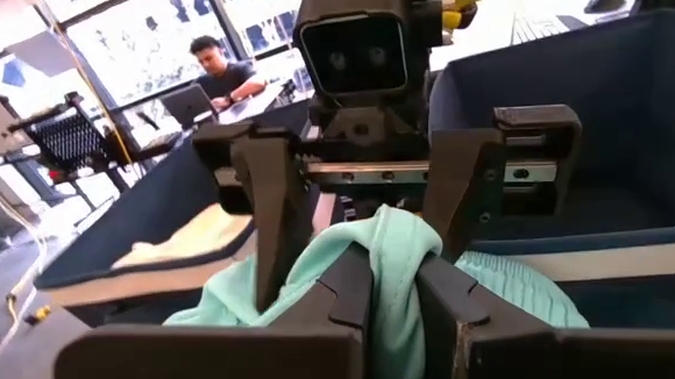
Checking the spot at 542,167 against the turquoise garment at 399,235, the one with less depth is the turquoise garment at 399,235.
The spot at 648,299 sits 0.22 m from the camera.
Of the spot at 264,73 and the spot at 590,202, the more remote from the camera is the spot at 264,73.
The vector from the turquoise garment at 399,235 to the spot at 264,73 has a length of 2.95 m.
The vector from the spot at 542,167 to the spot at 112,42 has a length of 4.26 m.
